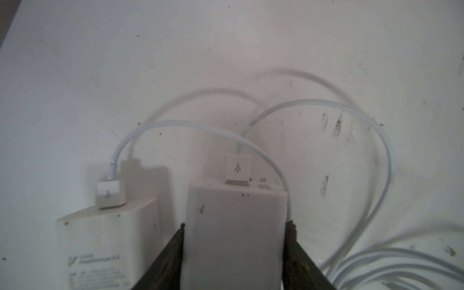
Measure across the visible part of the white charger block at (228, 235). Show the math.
Actual size ≈ 4.7 cm
Edges: (184, 232), (283, 240)
Apparent size = √((283 - 184)² + (240 - 232)²) = 99 px
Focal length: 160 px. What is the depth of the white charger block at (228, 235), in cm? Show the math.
Depth = focal length · actual size / apparent size = 160 · 4.7 / 99 = 7.6 cm
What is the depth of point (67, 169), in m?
0.109
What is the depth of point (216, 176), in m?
0.106
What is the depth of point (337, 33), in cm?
11.0
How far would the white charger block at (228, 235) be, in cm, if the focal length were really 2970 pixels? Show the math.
Depth = focal length · actual size / apparent size = 2970 · 4.7 / 99 = 141.0 cm
